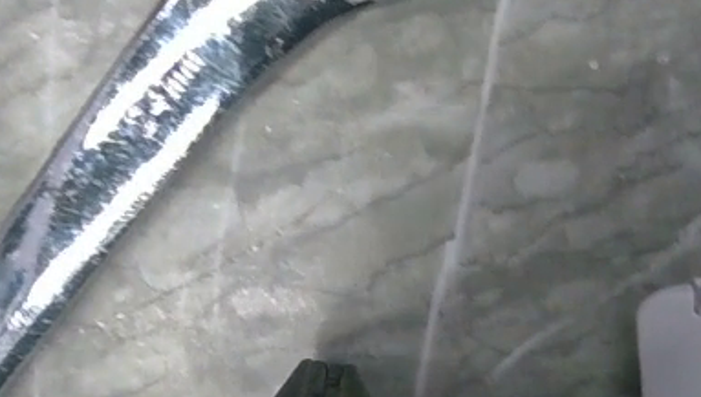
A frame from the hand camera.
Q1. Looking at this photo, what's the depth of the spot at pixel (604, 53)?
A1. Approx. 0.125 m

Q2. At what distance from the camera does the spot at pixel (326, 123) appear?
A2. Approx. 0.136 m

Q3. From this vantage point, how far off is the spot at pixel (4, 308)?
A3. Approx. 0.155 m

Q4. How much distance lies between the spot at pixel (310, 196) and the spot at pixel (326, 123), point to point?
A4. Approx. 0.013 m

